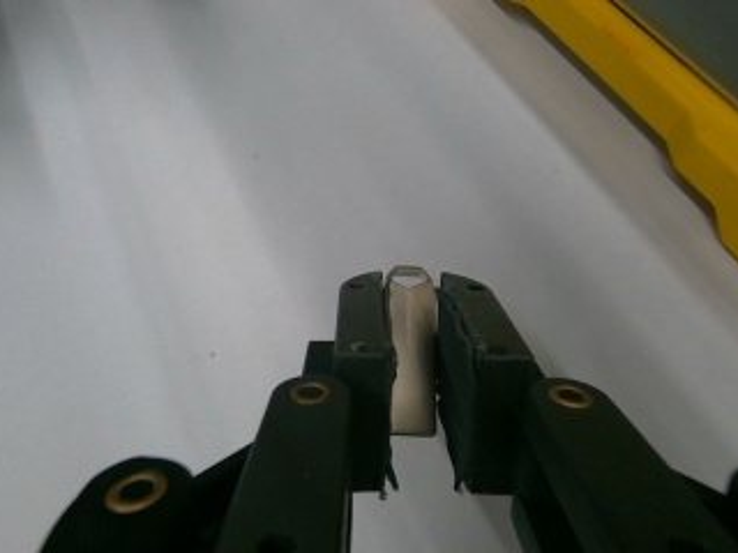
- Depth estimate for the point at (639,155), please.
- 17.3 centimeters
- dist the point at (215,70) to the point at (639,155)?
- 16.5 centimeters
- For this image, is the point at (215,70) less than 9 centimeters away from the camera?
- no
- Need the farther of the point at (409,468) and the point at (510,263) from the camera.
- the point at (510,263)
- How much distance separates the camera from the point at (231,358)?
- 15.2 centimeters
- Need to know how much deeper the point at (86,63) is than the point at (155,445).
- 6.8 centimeters
